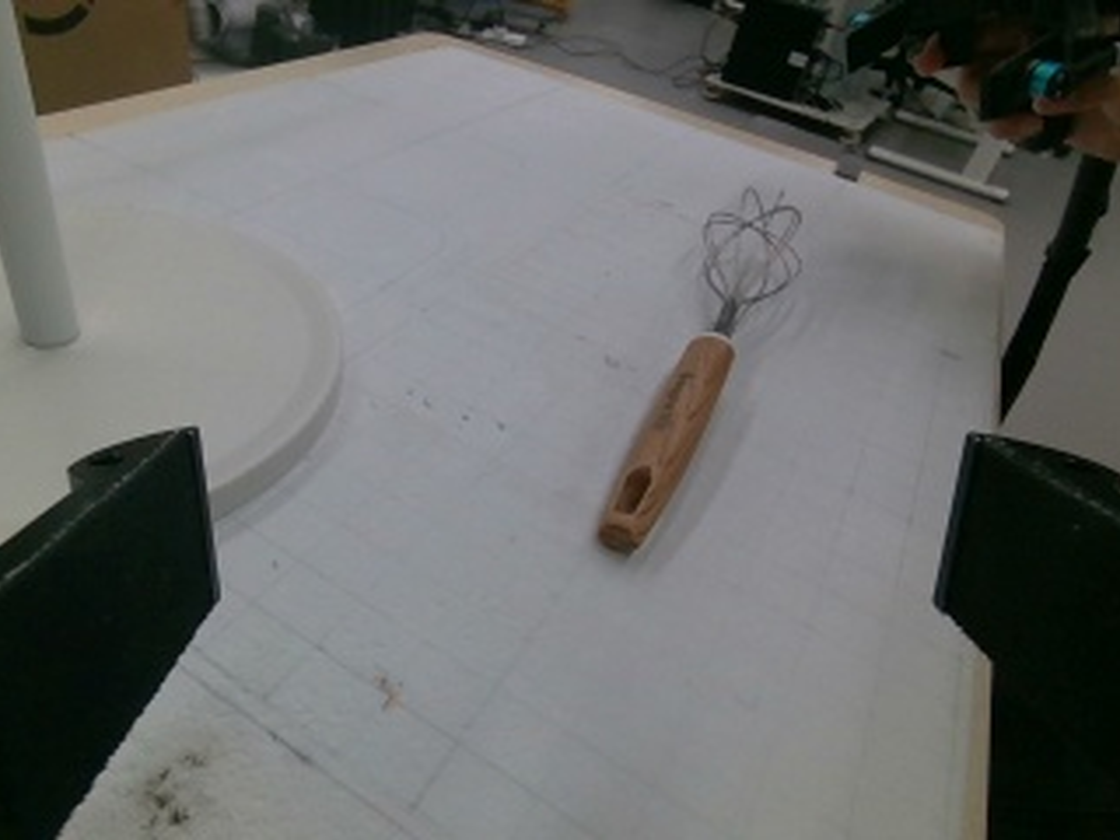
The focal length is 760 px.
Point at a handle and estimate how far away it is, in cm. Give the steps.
Pixel: (677, 418)
Opposite edges: (641, 429), (691, 454)
Size in pixels = √((691 - 641)² + (454 - 429)²) = 56 px
Physical size ≈ 2.1 cm
Depth = focal length × physical size / size in pixels = 760 × 2.1 / 56 = 28.5 cm
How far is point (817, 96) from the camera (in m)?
2.999
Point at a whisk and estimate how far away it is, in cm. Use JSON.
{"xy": [750, 260], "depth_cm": 47.7}
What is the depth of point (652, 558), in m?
0.258
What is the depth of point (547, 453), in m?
0.291
